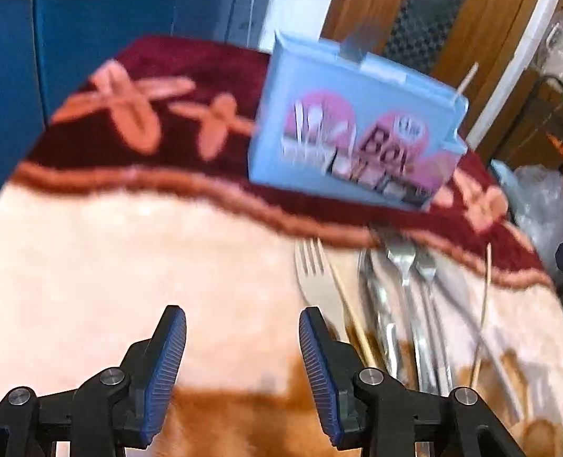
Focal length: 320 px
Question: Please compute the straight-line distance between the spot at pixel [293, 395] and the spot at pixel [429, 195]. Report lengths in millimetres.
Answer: 228 millimetres

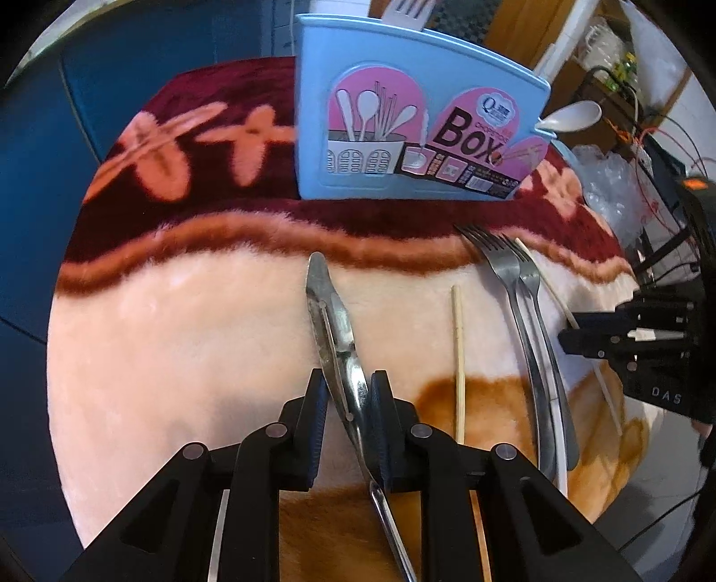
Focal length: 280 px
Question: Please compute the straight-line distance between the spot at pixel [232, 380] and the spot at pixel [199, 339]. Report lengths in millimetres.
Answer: 27 millimetres

